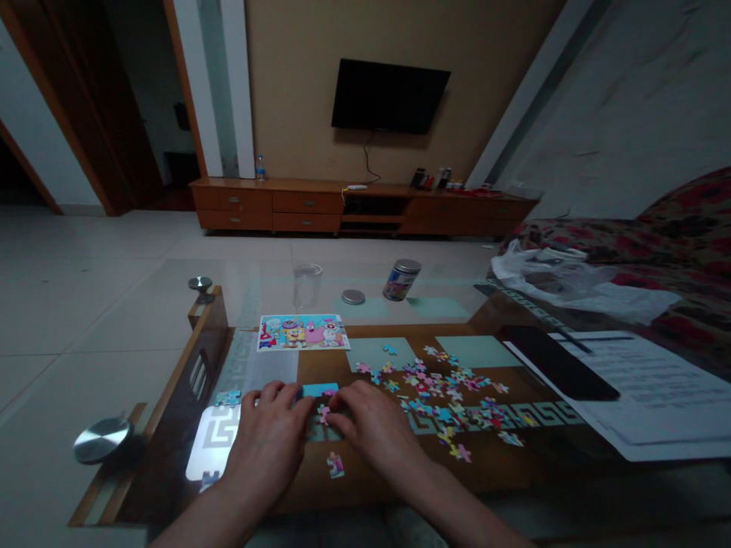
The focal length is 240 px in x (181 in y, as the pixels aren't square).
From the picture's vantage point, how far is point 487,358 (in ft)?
1.564

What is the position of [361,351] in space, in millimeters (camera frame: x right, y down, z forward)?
(-10, 177, 423)

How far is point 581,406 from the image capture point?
1.408 ft

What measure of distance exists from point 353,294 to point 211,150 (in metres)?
1.718

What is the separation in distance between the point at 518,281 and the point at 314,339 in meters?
0.582

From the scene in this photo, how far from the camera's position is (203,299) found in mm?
537

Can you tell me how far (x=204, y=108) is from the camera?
1200 mm

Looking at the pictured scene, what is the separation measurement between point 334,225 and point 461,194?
99.7 centimetres

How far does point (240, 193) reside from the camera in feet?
4.250

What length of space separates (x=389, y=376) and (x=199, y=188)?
5.060 feet

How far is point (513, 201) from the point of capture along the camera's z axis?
6.780ft

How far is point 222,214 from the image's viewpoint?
1.347 metres

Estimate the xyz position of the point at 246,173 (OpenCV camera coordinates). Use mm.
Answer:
(-833, -945, 1519)

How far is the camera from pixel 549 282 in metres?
0.698

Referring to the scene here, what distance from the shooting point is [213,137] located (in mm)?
1325

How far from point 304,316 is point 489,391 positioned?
32.3 centimetres

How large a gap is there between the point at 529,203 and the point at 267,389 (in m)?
2.426

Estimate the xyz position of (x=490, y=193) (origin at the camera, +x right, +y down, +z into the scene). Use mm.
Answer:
(881, -789, 1992)
